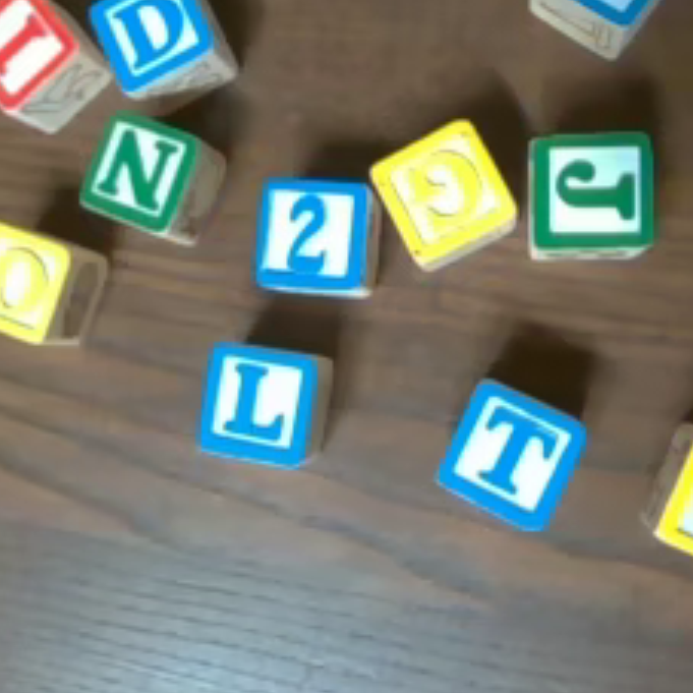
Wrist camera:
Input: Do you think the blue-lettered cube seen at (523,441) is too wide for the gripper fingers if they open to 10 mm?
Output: Yes.
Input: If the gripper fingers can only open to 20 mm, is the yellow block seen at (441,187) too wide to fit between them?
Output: Yes.
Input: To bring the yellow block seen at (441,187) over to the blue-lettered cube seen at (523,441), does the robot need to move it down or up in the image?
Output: Down.
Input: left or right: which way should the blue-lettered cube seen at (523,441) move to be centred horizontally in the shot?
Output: Left.
